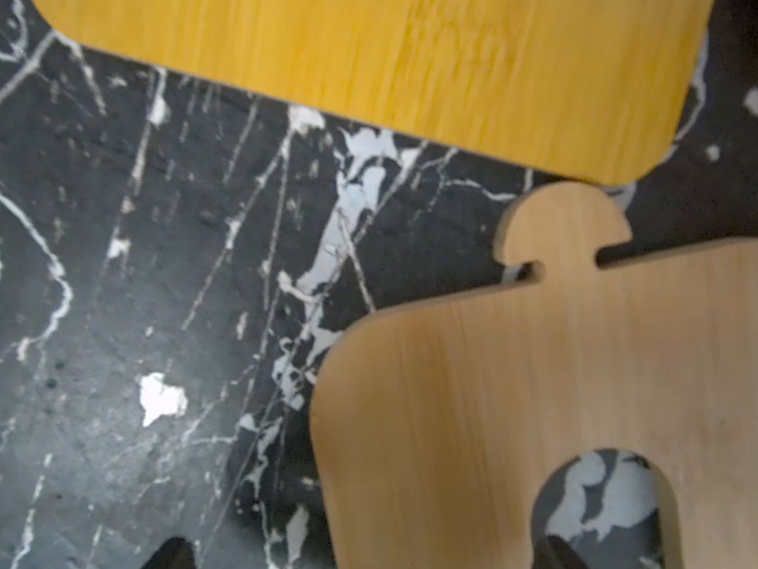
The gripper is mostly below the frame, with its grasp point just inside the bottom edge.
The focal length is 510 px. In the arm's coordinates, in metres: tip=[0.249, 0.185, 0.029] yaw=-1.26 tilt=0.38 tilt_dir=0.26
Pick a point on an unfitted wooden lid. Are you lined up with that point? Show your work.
Unfitted wooden lid: at (645, 375)
Where the gripper would land: (368, 539)
Offset right in the image ≈ 0.054 m
Offset up in the image ≈ 0.031 m
Image right, in the arm's axes = (cos(yaw), sin(yaw)) = (cos(-1.26), sin(-1.26)) = (0.306, -0.952)
Image up, in the arm's axes = (-sin(yaw), cos(yaw)) = (0.952, 0.306)
Move = offset right · image right + offset up · image up = 0.054 · (0.306, -0.952) + 0.031 · (0.952, 0.306) = (0.046, -0.042) m
Goal = tip + move = (0.249, 0.185) + (0.046, -0.042) = (0.295, 0.143) m
Length of the move = √(0.046² + (-0.042)²) = 0.062 m
Lined up (within 0.02 m)? 0.062 ≥ 0.02, so no
